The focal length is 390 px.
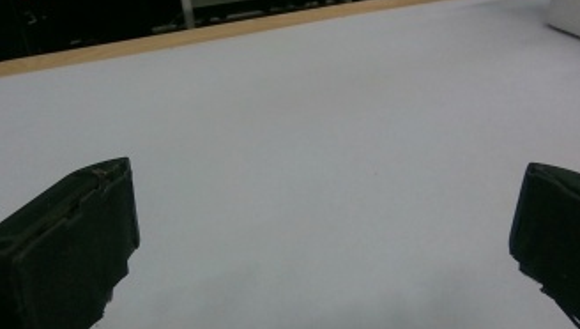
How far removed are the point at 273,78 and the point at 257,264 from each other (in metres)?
0.19

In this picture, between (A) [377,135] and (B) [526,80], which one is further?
(B) [526,80]

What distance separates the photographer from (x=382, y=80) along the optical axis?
0.33 m

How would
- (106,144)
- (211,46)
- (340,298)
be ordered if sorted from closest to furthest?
(340,298)
(106,144)
(211,46)

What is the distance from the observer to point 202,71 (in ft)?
1.15

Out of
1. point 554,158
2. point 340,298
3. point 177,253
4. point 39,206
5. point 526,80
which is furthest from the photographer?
point 526,80

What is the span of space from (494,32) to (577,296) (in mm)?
403

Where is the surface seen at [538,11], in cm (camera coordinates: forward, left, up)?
(44.8, -29.2, 18.0)

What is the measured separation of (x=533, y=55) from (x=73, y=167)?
40.0 cm

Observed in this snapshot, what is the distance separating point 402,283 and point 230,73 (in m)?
0.24

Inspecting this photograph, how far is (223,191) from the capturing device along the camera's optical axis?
0.751 feet

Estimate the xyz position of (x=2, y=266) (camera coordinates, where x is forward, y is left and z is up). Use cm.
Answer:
(5.6, 4.2, -1.5)

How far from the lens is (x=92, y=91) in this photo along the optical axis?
328 mm

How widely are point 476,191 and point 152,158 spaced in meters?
0.20

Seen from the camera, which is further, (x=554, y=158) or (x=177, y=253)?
(x=554, y=158)

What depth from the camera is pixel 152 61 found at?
370 millimetres

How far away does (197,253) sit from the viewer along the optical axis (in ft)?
0.64

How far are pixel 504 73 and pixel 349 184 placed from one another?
0.670 feet

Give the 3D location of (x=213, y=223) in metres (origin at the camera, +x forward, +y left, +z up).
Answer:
(0.210, 0.042, -0.032)

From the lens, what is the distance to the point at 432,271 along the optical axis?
0.18 metres

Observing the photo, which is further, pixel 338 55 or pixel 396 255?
pixel 338 55

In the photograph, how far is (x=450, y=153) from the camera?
251mm

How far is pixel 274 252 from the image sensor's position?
0.19 meters
